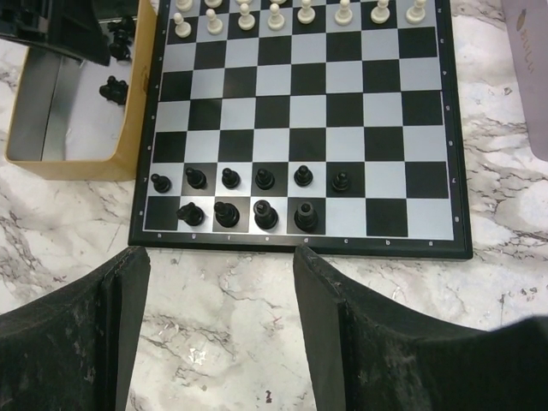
fingertips to the tan box at <52, 107> along approach axis (cm) = 25.9
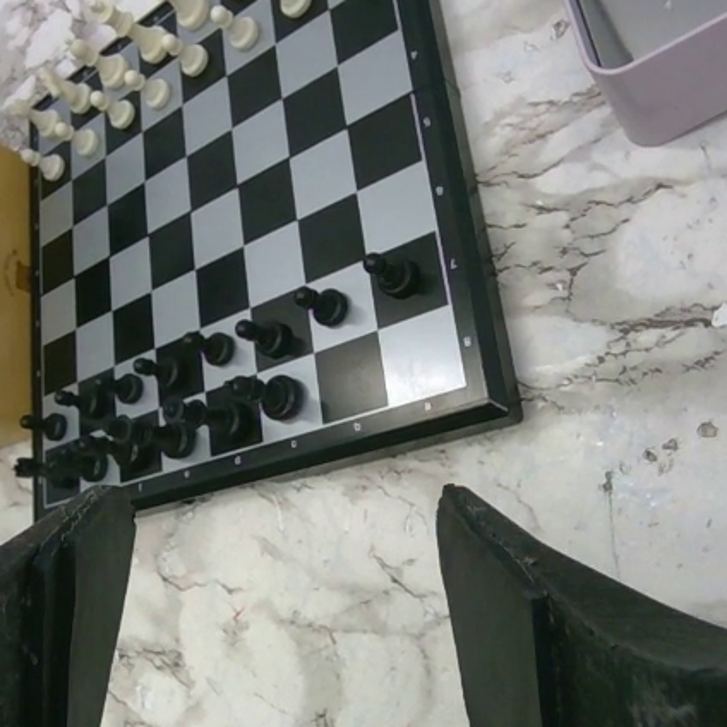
fingertips to the board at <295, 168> along approach axis (cm) = 21.8
